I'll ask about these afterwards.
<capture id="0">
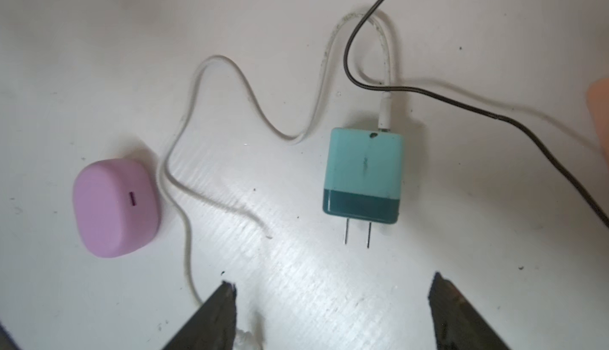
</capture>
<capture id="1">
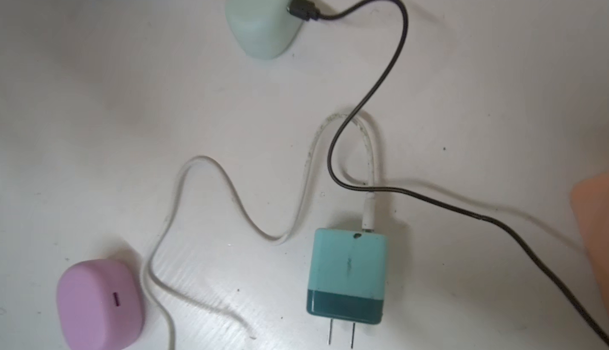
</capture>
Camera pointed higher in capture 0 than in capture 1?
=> no
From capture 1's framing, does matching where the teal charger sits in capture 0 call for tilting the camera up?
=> no
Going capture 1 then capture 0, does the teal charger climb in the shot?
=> yes
